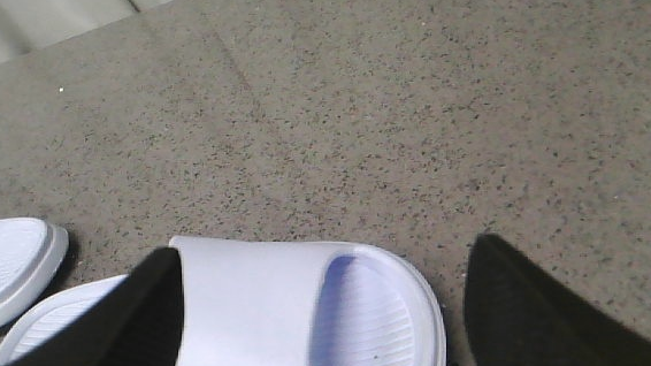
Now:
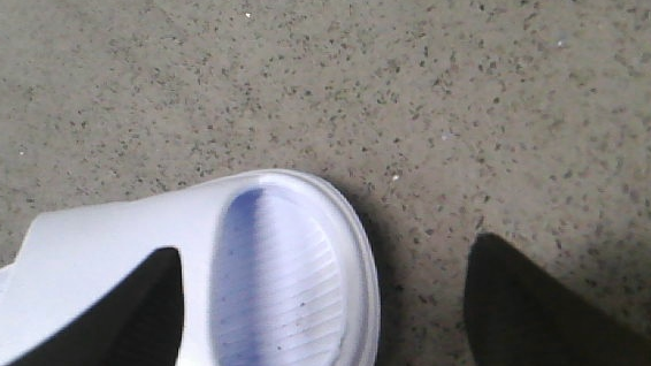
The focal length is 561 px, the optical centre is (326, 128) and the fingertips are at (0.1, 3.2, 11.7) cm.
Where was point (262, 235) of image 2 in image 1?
[347, 295]
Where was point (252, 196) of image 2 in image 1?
[344, 261]
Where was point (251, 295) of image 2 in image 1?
[331, 341]
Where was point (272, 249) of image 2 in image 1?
[354, 308]
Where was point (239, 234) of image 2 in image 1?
[328, 291]
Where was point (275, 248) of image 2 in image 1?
[357, 308]
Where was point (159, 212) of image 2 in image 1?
[274, 256]
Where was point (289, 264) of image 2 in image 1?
[368, 323]
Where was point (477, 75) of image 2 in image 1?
[545, 207]
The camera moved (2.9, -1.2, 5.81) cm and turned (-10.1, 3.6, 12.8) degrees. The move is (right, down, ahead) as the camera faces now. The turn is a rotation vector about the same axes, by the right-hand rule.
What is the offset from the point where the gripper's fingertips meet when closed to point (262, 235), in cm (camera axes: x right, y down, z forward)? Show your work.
Match in image 1: (347, 295)
Lens distortion: small
With the camera's turn undone = (347, 295) rotated by (10.1, -3.6, -12.8) degrees = (336, 188)
Disparity in x = 336 − 262 = 74 px
Pixels from centre = 336 − 326 = 10 px
Depth = (focal length × move right − pixels from centre × move ahead) / disparity = (561 × 2.9 − 10 × 5.81) / 74 = (1626.9 − 58.1) / 74 = 1568.8 / 74 = 21.2 cm
Right of the camera = (x − centre x) × depth / focal length = (262 − 326) × 21.2 / 561 = -2.4 cm
Down from the camera = (y − centre y) × depth / focal length = (235 − 128) × 21.2 / 561 = 4.0 cm
Offset = (right, down, depth) − fingertips = (-2.4, 4.0, 21.2) − (0.1, 3.2, 11.7) = (-2.5, 0.8, 9.5) cm
Between the fingers? no
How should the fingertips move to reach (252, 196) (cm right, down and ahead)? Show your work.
Match in image 1: (344, 261)
Lens distortion: small
With the camera's turn undone = (344, 261) rotated by (10.1, -3.6, -12.8) degrees = (326, 157)
Disparity in x = 326 − 252 = 74 px
Pixels from centre = 326 − 326 = 0 px
Depth = (focal length × move right − pixels from centre × move ahead) / disparity = (561 × 2.9 − 0 × 5.81) / 74 = (1626.9 − 0) / 74 = 1626.9 / 74 = 22.0 cm
Right of the camera = (x − centre x) × depth / focal length = (252 − 326) × 22.0 / 561 = -2.9 cm
Down from the camera = (y − centre y) × depth / focal length = (196 − 128) × 22.0 / 561 = 2.7 cm
Offset = (right, down, depth) − fingertips = (-2.9, 2.7, 22.0) − (0.1, 3.2, 11.7) = (-3.0, -0.5, 10.3) cm
Between the fingers? no
